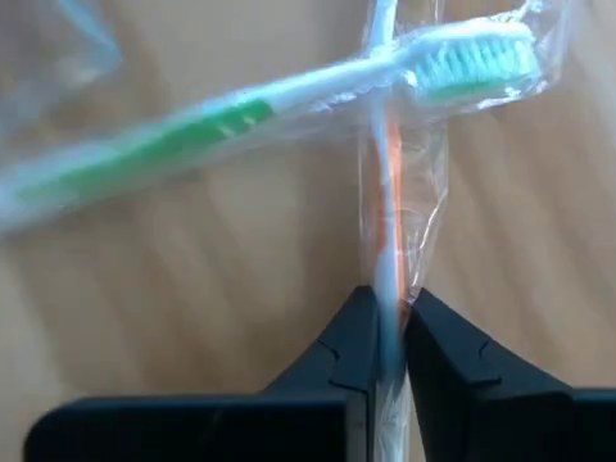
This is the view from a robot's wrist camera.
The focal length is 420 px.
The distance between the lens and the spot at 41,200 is 10.2 cm.
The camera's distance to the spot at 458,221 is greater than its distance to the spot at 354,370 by 4.3 cm.
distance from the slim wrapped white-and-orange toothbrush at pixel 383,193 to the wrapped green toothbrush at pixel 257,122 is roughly 3.4 cm
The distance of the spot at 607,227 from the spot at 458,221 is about 4.4 cm.
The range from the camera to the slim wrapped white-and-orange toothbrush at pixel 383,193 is 9.7 cm.
